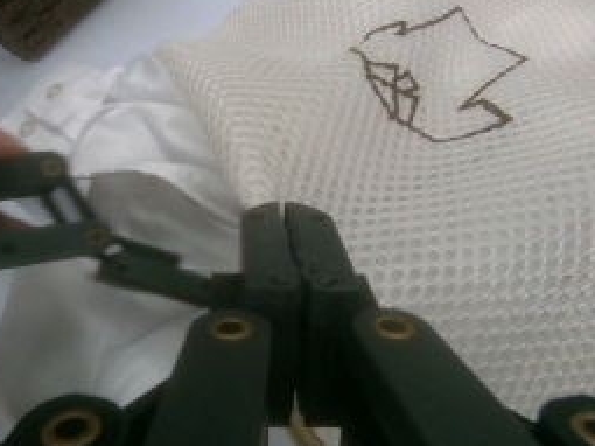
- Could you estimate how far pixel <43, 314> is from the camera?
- Close to 22.7 centimeters.
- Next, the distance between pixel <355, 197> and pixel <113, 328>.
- That's roughly 12.6 centimeters.
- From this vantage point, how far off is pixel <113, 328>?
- Close to 22.0 centimeters.
